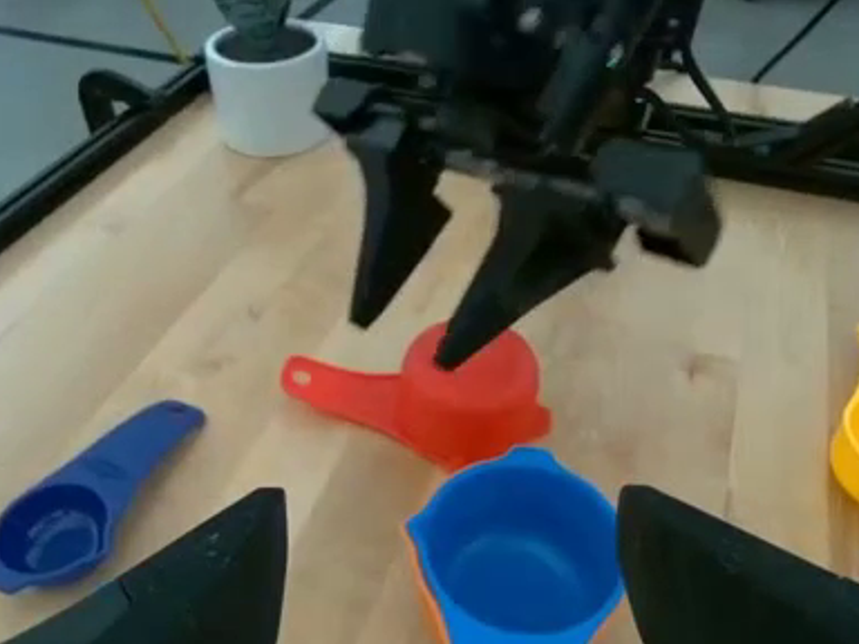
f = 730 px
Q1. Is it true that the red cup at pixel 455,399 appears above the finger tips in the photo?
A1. Yes.

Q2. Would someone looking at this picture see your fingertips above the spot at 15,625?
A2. Yes.

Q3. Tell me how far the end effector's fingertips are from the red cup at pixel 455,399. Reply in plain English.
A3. Approximately 0.247 m.

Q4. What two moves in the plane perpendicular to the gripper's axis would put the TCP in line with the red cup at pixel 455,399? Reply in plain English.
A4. Move the gripper 0.021 m right and 0.063 m down.

